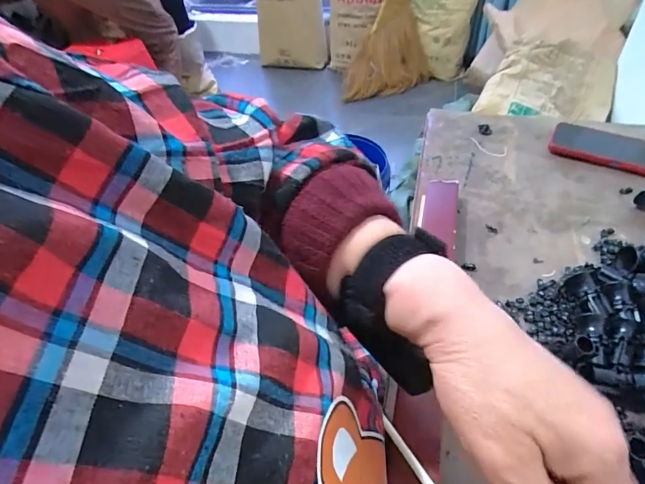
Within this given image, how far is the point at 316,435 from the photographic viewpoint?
6.69 inches

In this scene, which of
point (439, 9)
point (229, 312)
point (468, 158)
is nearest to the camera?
point (229, 312)

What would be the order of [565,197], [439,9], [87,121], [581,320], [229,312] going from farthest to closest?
[439,9] > [565,197] > [581,320] > [229,312] > [87,121]

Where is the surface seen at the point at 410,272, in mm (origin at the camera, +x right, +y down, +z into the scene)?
(47, 16, 209)

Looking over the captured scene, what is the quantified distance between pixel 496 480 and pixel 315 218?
0.495 ft

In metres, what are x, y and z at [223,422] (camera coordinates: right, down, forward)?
(-0.035, 0.065, 0.147)

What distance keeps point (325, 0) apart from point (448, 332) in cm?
270.8

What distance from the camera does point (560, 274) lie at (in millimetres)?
417

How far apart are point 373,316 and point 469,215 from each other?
31.4 cm

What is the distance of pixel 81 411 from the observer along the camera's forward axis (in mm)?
122

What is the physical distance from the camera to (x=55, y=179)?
147 millimetres

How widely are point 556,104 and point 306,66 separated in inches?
56.26

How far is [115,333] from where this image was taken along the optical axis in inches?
5.31

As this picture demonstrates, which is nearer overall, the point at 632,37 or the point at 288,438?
the point at 288,438

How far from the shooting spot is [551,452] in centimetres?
15.8

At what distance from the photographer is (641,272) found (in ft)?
1.266

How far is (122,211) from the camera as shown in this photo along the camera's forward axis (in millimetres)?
166

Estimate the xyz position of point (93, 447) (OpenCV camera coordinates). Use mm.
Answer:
(-64, 58, 117)

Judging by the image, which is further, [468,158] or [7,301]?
[468,158]

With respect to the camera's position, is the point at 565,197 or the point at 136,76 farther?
the point at 565,197

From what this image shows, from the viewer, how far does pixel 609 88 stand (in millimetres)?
1564

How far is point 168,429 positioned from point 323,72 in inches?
102.84
